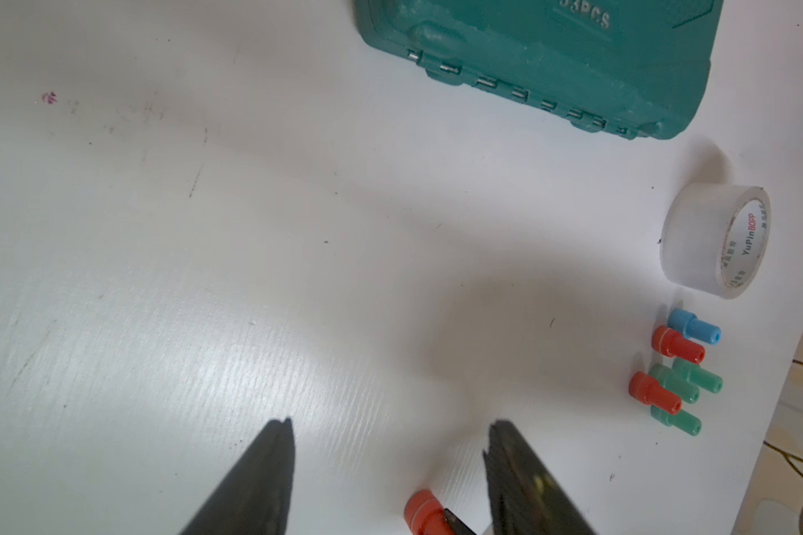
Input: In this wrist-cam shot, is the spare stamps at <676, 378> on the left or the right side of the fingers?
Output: right
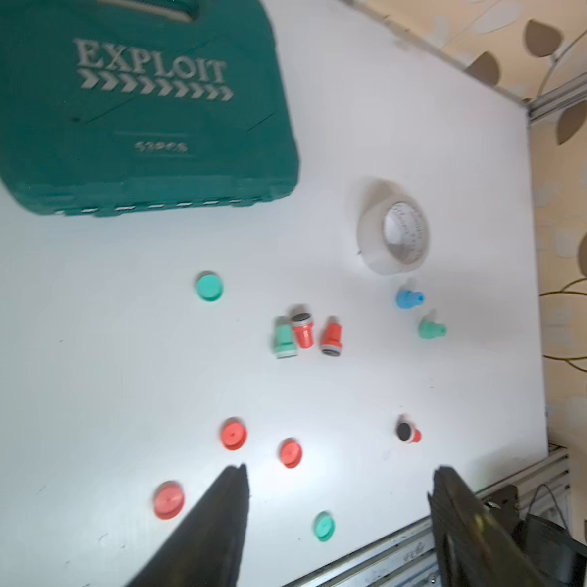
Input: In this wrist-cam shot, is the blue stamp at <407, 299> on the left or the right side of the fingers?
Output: right
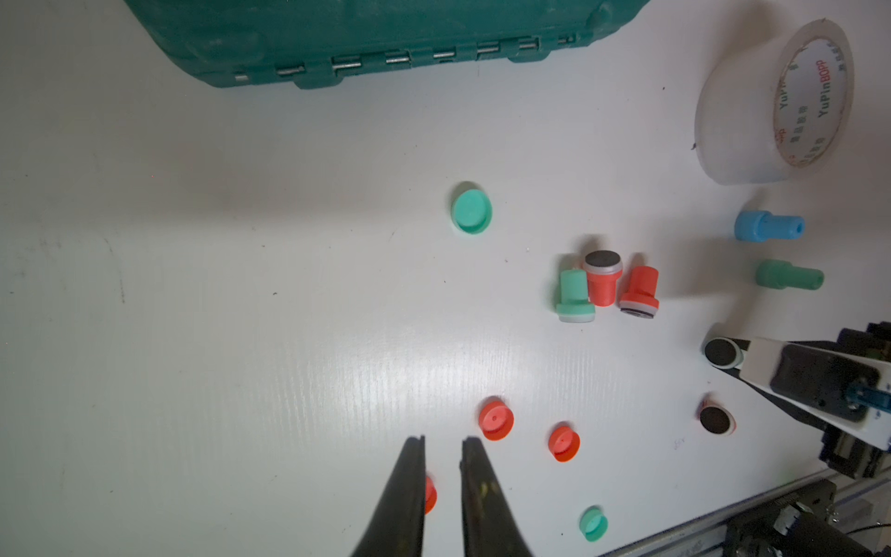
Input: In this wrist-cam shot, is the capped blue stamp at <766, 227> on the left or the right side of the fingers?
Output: right
